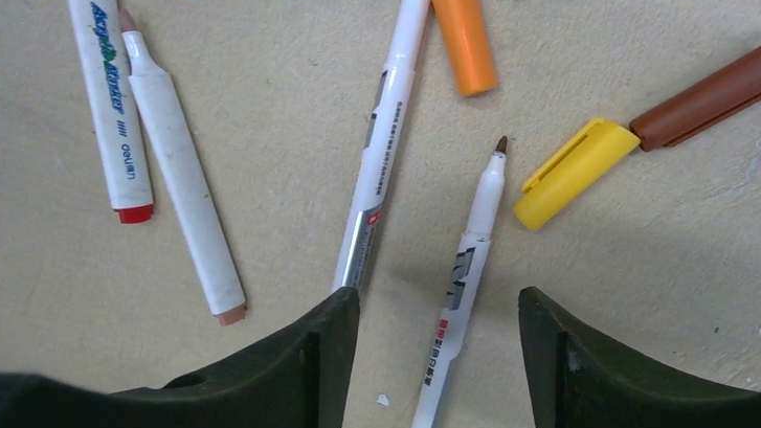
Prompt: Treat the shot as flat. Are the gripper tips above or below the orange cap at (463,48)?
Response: below

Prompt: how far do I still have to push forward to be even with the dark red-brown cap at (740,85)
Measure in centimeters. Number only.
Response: 3.1

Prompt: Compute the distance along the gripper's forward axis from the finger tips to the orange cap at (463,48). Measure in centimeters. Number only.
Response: 4.5

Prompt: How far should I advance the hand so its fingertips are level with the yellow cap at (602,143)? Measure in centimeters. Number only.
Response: 2.6

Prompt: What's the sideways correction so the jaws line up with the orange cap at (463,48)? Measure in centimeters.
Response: 0.7 right

